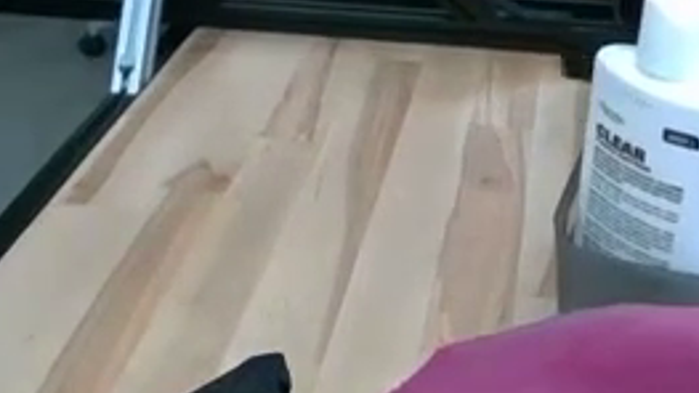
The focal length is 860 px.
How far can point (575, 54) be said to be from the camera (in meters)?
0.64

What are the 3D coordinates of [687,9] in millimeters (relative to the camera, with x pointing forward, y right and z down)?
(292, 118, -66)

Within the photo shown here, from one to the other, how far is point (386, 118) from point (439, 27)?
11.9cm

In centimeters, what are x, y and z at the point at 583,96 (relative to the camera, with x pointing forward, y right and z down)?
(60.3, 16.7, -7.1)

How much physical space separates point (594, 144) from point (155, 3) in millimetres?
408

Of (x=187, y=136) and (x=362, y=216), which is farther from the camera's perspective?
(x=187, y=136)

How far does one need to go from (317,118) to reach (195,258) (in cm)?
15.6

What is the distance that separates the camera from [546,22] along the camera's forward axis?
65.3cm

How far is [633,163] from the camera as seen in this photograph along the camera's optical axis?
326 millimetres

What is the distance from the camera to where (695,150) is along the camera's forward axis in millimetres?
310

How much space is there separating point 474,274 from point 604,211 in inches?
4.70

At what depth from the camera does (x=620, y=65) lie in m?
0.33

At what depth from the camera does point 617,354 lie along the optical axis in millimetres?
193

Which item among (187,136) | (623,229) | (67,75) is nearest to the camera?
(623,229)

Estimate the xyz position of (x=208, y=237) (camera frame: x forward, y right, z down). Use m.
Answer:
(0.496, -0.075, 0.023)

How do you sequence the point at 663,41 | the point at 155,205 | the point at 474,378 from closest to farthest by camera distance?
the point at 474,378 → the point at 663,41 → the point at 155,205

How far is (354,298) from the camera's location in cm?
44.6

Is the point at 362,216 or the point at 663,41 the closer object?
the point at 663,41

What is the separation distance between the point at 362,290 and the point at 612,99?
180 mm

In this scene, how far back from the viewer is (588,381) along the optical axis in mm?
193

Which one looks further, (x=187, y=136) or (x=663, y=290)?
(x=187, y=136)

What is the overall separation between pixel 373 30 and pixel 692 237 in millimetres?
399

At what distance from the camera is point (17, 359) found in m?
0.43
